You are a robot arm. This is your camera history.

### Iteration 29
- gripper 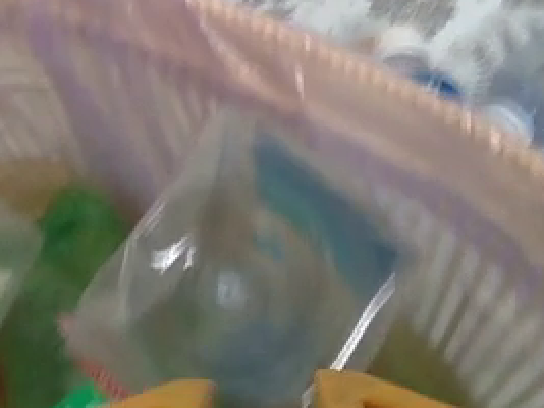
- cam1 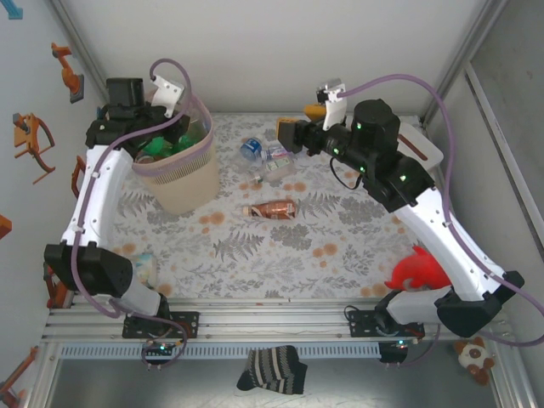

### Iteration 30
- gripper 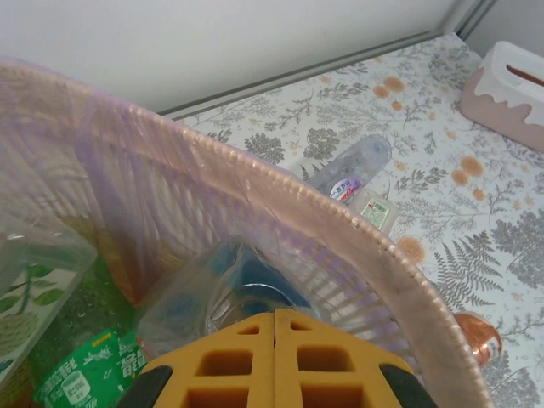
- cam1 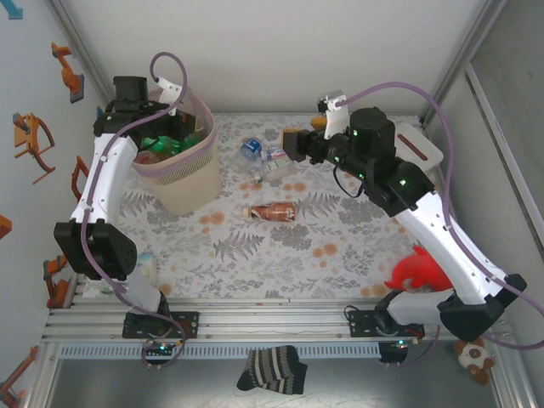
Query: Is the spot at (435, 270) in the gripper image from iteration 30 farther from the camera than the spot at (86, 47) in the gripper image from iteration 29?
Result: Yes.
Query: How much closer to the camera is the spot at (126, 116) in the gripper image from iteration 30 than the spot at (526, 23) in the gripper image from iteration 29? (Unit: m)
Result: 0.387
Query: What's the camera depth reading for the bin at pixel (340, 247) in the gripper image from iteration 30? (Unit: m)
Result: 0.119
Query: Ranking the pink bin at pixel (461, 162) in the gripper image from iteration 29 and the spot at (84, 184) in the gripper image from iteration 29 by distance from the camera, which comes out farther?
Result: spot at (84, 184) in the gripper image from iteration 29
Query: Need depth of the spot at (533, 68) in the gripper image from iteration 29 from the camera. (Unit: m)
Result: 0.440
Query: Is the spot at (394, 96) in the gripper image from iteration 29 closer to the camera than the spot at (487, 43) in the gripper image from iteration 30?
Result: Yes.
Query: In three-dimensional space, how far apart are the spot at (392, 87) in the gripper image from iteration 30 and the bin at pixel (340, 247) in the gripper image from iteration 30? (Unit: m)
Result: 0.582
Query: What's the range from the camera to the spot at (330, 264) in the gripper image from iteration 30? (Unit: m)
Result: 0.125
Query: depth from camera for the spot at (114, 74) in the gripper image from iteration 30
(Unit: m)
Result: 0.434
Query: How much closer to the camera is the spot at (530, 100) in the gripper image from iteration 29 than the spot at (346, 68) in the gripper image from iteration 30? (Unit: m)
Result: 0.182
